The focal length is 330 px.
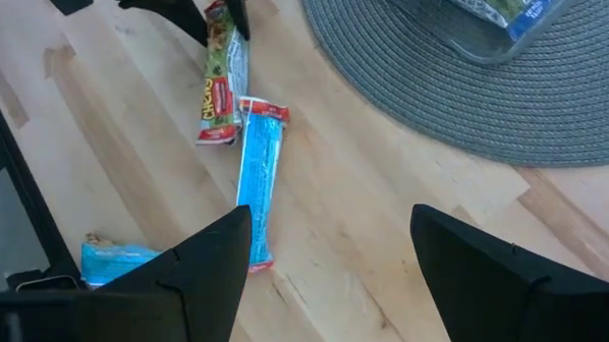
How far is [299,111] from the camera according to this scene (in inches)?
10.48

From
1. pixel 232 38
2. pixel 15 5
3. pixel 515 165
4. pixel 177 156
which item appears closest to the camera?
pixel 515 165

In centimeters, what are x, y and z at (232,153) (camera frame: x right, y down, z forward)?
(-5.8, -1.5, 27.2)

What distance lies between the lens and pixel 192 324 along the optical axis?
2.53 inches

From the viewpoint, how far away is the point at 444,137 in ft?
0.78

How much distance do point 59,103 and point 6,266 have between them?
155 millimetres

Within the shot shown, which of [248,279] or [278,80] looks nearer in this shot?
[248,279]

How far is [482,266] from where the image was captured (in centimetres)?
7.0

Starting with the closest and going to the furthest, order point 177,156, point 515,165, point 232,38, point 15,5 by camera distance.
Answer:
point 515,165 → point 232,38 → point 177,156 → point 15,5

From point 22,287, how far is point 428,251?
0.28m

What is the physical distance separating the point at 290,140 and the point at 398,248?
114 millimetres

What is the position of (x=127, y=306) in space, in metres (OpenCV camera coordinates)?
(-0.024, 0.018, 0.045)

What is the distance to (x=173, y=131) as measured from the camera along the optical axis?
0.29 m

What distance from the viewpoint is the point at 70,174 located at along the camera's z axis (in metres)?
0.30

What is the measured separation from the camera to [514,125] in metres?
0.23

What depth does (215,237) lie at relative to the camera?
81mm

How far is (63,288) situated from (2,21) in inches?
12.05

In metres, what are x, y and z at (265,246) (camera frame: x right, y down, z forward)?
(-0.028, 0.054, 0.237)

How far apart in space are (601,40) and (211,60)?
0.28 metres

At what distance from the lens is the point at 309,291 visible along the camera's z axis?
0.786ft

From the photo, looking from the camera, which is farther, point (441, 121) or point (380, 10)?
point (380, 10)

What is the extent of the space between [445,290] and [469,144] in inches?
6.89

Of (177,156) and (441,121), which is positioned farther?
(177,156)
